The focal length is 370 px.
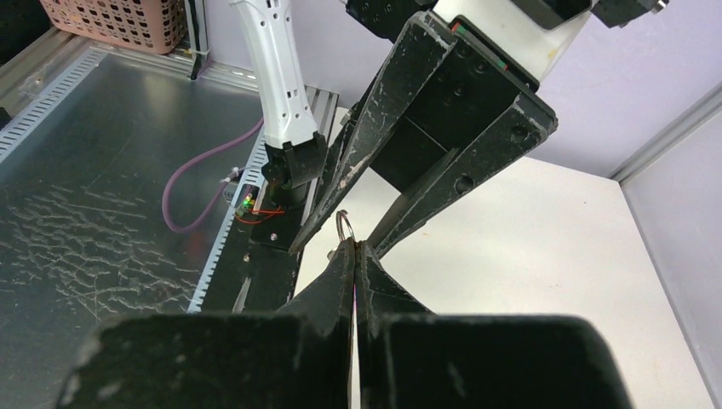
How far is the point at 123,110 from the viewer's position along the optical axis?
25.89 inches

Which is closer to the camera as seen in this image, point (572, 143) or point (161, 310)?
point (161, 310)

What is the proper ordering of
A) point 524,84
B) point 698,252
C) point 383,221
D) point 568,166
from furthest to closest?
point 568,166 > point 698,252 > point 383,221 > point 524,84

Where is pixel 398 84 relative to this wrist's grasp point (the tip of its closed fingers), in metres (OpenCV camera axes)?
(0.019, -0.070, 0.011)

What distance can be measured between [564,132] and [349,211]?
1.826ft

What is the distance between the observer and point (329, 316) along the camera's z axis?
0.08 metres

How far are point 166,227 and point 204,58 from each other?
1.313ft

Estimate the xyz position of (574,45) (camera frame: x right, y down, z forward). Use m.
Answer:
(0.403, -0.300, 0.683)

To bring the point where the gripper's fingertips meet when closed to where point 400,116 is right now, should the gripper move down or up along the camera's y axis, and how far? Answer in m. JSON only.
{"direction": "up", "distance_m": 0.057}

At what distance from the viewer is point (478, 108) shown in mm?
170

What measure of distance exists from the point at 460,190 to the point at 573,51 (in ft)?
2.26

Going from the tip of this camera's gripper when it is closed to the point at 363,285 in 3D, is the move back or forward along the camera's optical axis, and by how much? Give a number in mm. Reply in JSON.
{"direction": "back", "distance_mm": 53}

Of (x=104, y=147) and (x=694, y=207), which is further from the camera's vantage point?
(x=694, y=207)

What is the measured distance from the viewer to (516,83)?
0.16 metres

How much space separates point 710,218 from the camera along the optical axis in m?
0.69

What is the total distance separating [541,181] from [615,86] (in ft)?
0.76

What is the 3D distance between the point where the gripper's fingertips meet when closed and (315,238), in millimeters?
460

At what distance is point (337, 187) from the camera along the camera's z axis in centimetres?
17.4

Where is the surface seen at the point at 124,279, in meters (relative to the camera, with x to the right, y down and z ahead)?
(-0.315, 0.099, 0.490)

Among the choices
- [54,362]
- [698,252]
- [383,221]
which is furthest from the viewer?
[698,252]

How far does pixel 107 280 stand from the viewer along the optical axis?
0.48 m

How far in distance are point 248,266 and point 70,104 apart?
44.5cm

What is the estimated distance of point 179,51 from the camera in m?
0.78

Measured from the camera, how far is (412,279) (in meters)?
0.60

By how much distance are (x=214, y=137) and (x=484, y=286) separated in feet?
1.79

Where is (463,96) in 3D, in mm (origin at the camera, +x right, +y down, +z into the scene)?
(48, -50, 170)

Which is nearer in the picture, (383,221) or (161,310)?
(383,221)
